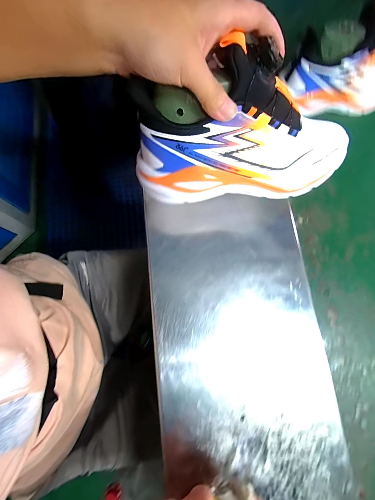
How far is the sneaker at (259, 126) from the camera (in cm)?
23.6
